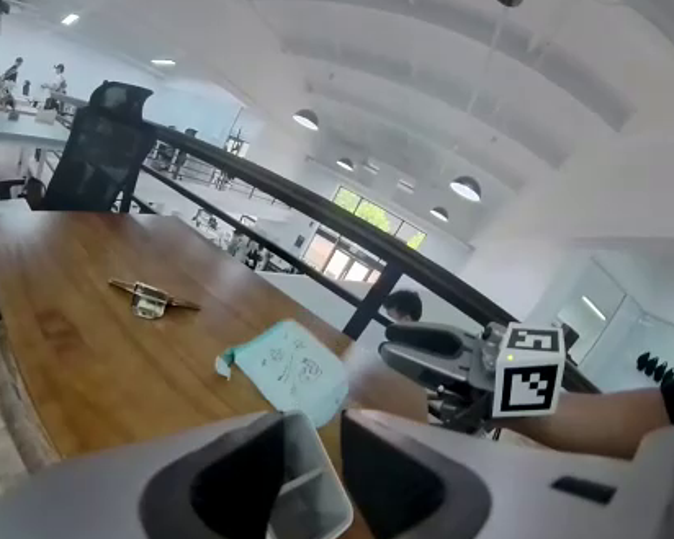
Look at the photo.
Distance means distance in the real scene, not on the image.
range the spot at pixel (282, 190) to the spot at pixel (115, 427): 0.77 metres.
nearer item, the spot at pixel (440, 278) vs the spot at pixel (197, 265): The spot at pixel (197, 265).
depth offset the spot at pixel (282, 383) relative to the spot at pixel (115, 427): 0.17 metres.
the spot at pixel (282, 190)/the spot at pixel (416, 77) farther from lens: The spot at pixel (416, 77).
